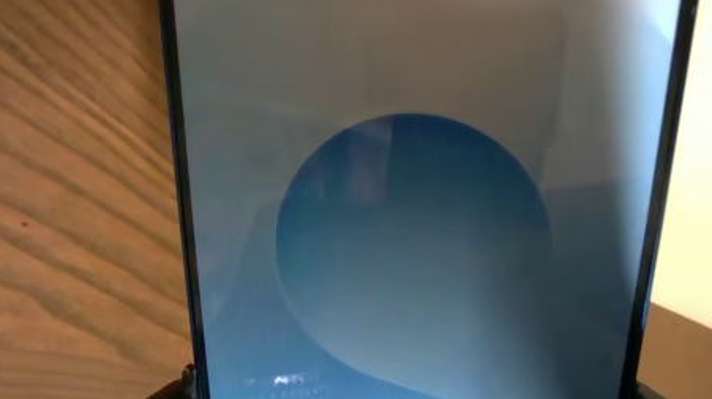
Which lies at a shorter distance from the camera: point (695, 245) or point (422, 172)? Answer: point (422, 172)
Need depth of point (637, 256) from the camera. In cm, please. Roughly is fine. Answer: 7 cm
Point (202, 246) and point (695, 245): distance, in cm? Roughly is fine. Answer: 66 cm
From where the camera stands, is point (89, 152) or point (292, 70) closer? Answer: point (292, 70)
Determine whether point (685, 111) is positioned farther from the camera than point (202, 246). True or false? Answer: true
